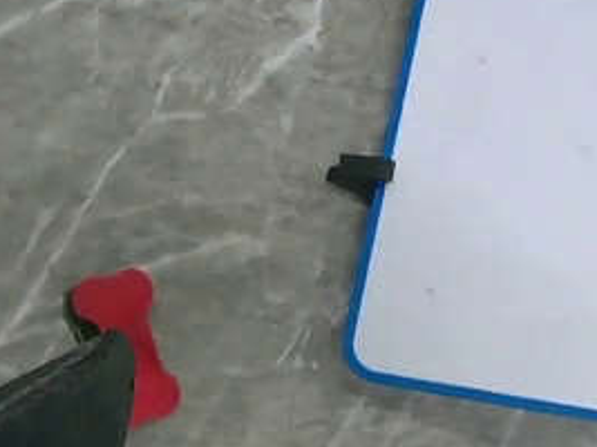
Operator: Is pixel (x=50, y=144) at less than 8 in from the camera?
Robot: no
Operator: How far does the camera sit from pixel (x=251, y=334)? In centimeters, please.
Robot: around 46.9 cm
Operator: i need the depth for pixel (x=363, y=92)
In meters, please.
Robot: around 0.530 m
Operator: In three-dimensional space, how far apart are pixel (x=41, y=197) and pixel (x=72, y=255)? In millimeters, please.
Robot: around 31 mm
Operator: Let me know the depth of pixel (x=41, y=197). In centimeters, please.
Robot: around 43.1 cm
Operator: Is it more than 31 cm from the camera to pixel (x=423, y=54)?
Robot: yes
